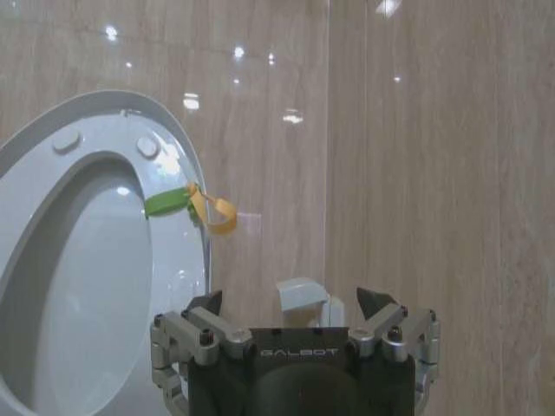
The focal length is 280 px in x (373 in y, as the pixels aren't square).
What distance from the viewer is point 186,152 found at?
0.499 metres

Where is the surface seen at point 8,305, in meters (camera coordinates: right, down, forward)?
(-0.388, 0.100, 0.397)

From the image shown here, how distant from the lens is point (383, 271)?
45.3 cm

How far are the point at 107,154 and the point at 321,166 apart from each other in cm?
51.8

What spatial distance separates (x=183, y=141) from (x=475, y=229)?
0.449 metres

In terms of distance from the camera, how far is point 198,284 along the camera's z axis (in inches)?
15.71

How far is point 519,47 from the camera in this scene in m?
0.257

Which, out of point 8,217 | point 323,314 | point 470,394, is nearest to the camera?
point 470,394

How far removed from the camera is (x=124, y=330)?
434 millimetres

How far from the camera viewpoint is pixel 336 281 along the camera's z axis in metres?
0.658

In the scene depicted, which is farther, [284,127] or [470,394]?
[284,127]

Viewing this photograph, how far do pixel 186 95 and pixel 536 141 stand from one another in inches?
29.17

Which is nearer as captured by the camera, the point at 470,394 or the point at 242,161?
the point at 470,394

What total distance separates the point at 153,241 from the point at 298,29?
2.152 feet

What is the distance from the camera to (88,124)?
48.6cm

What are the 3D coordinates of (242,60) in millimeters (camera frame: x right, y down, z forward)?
(-111, -326, 807)

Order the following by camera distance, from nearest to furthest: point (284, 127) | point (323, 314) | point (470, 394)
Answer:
point (470, 394) → point (323, 314) → point (284, 127)

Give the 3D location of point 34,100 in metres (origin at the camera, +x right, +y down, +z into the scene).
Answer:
(-0.618, -0.209, 0.699)

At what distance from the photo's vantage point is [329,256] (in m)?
0.712

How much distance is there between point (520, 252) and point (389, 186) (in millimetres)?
224

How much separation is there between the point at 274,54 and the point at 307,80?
0.112 metres

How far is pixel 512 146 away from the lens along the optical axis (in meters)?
0.256

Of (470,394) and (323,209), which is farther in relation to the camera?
(323,209)
